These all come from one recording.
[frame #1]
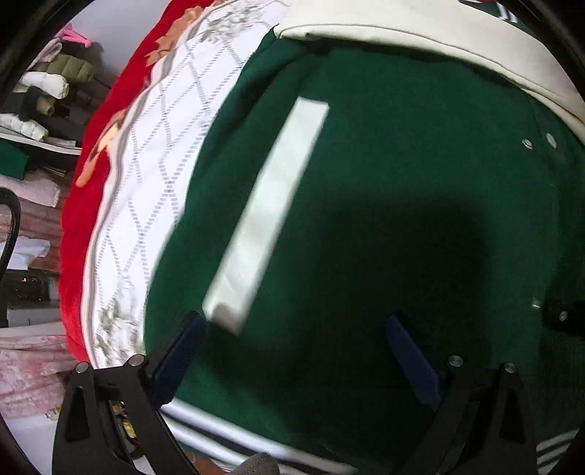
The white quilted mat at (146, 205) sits 15.7 centimeters from the camera.
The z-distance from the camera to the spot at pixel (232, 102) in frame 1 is 13.2 centimeters.
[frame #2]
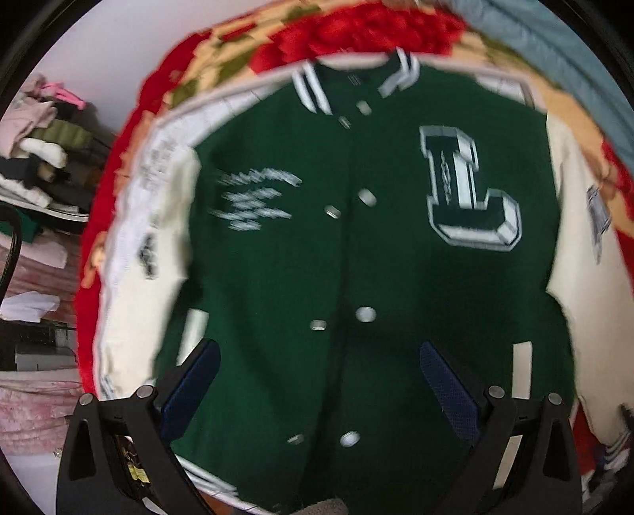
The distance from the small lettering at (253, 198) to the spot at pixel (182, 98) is 44.7 centimeters.
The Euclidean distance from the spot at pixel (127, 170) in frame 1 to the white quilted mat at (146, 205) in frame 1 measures 7.2 centimeters.
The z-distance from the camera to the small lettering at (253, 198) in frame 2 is 28.2 centimeters.
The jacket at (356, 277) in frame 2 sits 23.0 centimeters from the camera.
